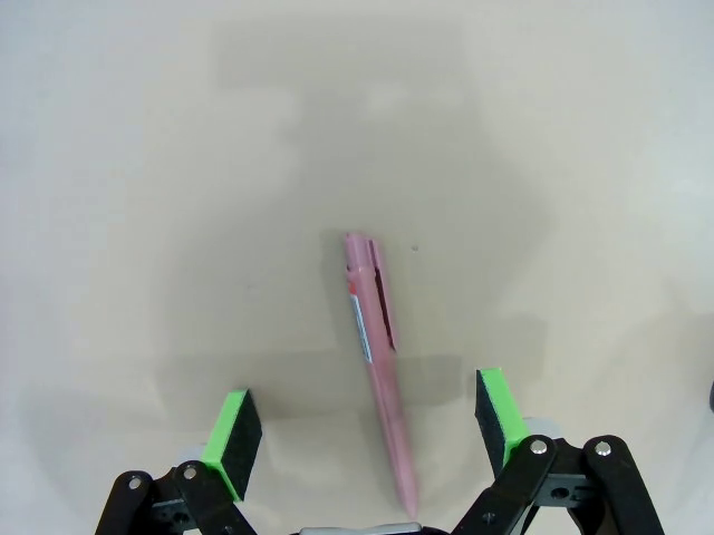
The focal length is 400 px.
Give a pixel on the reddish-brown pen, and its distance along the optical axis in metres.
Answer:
(373, 344), 0.142 metres

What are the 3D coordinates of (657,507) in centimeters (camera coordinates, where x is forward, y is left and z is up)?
(21.8, -23.3, -18.5)

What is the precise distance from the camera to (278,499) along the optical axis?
0.170 m

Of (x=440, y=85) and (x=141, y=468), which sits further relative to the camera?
(x=141, y=468)

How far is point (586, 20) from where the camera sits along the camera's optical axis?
109mm

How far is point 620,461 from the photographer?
80mm

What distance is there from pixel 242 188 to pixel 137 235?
42 millimetres

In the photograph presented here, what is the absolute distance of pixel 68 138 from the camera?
4.34 inches

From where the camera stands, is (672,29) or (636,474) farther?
(672,29)

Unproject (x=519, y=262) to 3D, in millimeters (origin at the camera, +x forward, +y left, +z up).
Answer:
(138, -56, 4)

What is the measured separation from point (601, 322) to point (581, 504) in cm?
8.8

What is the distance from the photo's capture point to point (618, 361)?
0.159m

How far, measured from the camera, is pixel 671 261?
0.472ft

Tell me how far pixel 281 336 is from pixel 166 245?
5.1cm

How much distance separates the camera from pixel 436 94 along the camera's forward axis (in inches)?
4.61

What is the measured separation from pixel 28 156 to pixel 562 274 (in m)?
0.209

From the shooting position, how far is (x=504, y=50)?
0.113 metres

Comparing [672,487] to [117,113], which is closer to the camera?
[117,113]
